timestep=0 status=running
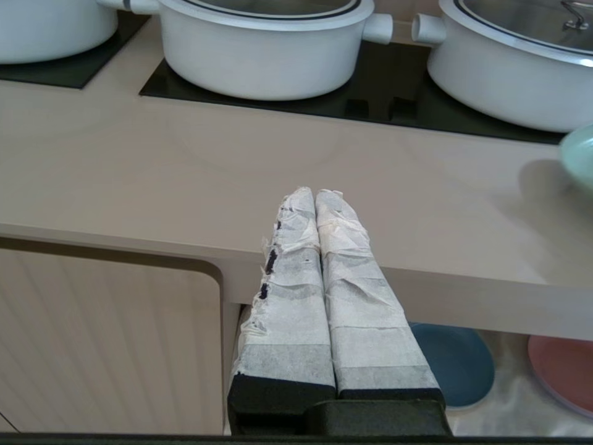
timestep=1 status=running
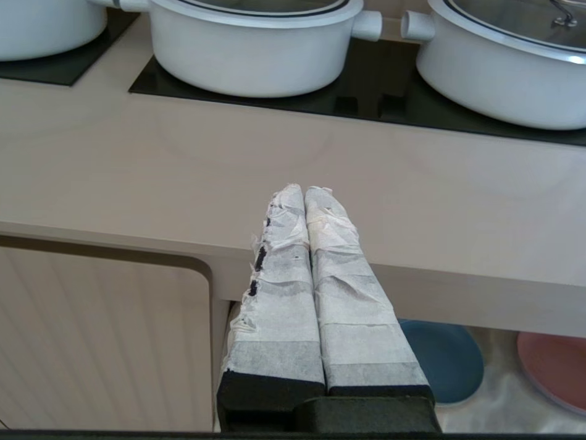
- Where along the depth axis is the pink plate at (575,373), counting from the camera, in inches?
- 31.2 in.
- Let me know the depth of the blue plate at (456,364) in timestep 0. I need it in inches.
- 30.9 in.
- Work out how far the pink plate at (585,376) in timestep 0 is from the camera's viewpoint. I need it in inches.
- 31.2 in.
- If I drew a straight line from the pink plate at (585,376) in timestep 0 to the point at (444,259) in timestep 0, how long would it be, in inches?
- 24.8 in.
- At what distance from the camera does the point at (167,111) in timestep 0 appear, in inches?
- 20.9 in.
